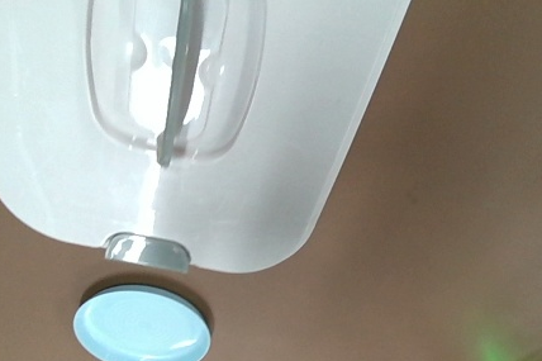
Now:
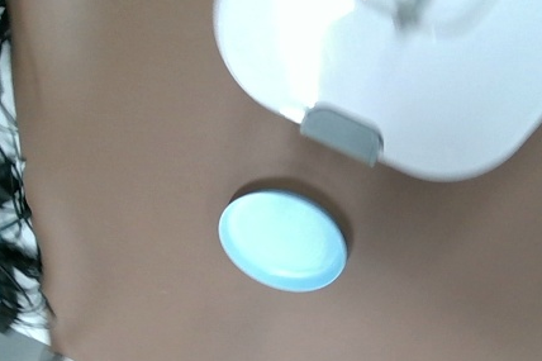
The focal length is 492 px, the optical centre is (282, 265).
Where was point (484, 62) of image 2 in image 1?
[254, 173]
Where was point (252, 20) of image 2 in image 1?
[22, 170]
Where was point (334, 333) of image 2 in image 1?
out of view
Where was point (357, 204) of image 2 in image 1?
[206, 281]
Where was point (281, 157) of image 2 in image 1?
hidden
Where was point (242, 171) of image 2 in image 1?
[82, 274]
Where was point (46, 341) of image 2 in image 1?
out of view
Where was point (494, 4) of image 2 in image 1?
[244, 127]
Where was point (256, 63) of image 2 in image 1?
[40, 206]
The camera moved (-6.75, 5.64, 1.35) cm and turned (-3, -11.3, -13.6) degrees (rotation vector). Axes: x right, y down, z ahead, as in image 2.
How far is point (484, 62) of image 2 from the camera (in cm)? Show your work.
In image 1: (254, 173)
Lens distortion: small
Without the rotation = (254, 173) rotated by (3, 11.3, 13.6) degrees = (377, 152)
Parallax in x = 377 - 484 = -107 px
Pixels from centre = 377 - 282 = 95 px
Depth = (focal length * move right - pixels from centre * move ahead) / parallax = (492 * (-6.75) - 95 * 1.35) / (-107) = (-3321 - 128.25) / (-107) = -3449.25 / (-107) = 32.2 cm
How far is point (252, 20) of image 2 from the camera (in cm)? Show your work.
In image 1: (22, 170)
Lens distortion: small
Without the rotation = (22, 170) rotated by (3, 11.3, 13.6) degrees = (162, 107)
Parallax in x = 162 - 252 = -90 px
Pixels from centre = 162 - 282 = -120 px
Depth = (focal length * move right - pixels from centre * move ahead) / parallax = (492 * (-6.75) - (-120) * 1.35) / (-90) = (-3321 - (-162)) / (-90) = -3159 / (-90) = 35.1 cm
